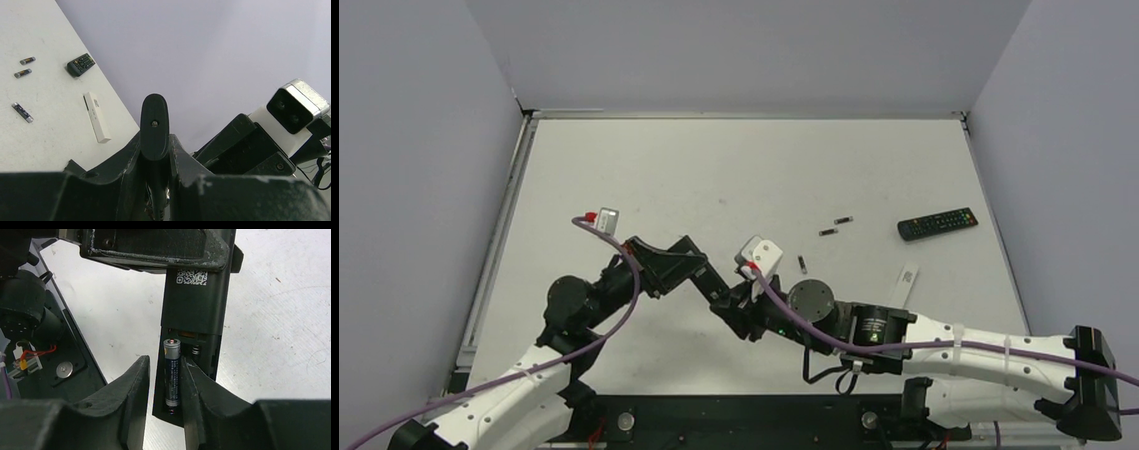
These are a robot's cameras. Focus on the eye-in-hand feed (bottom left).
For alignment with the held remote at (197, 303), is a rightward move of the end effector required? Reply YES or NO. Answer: YES
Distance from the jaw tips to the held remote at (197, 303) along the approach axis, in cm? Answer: 1.7
